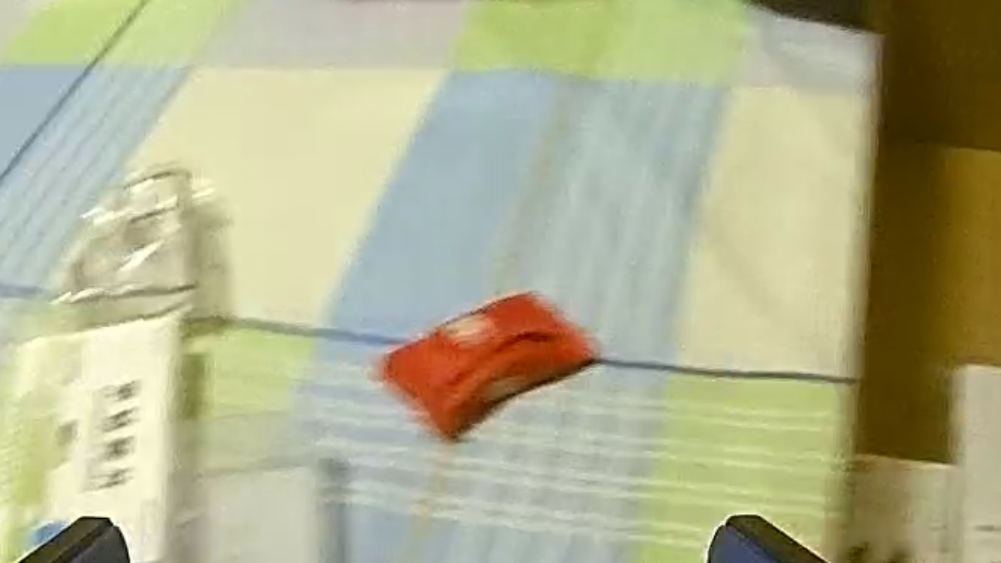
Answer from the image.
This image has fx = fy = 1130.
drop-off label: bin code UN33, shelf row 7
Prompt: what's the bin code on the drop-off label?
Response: UN33

Prompt: What does the red packet located at column 487, row 380 measure lengthwise, in millimetres? Answer in JSON.
Response: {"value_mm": 73}

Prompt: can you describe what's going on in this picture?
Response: it's a blurry view looking down at a checked cloth, with a small red packet lying near the middle. on the left there's a shiny clear plastic-looking item and a white and green item with dark markings. two dark gripper tips poke in at the bottom edge.

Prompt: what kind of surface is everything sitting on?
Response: it's a cloth with a checked pattern in blue, green and cream.

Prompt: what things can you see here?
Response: a red packet, a shiny clear plastic-looking item, a white and green item with dark marks, a checked cloth and two gripper tips

